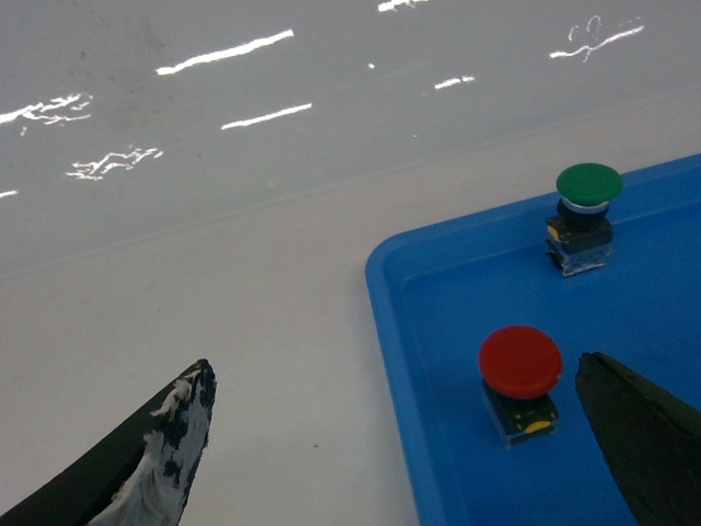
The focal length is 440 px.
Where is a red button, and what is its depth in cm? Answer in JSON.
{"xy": [519, 358], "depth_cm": 20.9}
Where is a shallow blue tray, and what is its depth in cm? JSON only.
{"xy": [449, 282], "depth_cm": 34.6}
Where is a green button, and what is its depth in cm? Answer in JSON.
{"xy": [589, 183], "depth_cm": 27.8}
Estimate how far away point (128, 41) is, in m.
0.420
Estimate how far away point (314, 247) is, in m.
0.416
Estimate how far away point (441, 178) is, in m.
0.448
